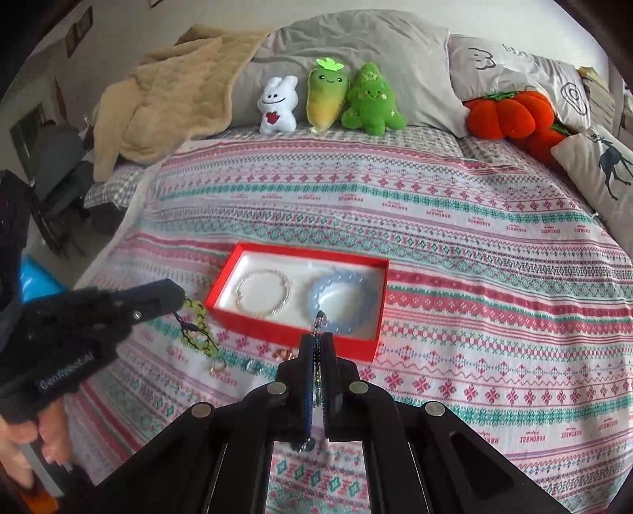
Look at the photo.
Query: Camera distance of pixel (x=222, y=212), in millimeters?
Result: 381
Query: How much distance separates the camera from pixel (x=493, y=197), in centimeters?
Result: 33.0
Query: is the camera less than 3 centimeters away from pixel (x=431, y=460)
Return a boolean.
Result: false
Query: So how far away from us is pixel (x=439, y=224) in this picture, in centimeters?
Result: 33.4
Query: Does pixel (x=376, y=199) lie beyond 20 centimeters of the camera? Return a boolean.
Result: true
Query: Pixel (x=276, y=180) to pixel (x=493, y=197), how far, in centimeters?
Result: 40.2
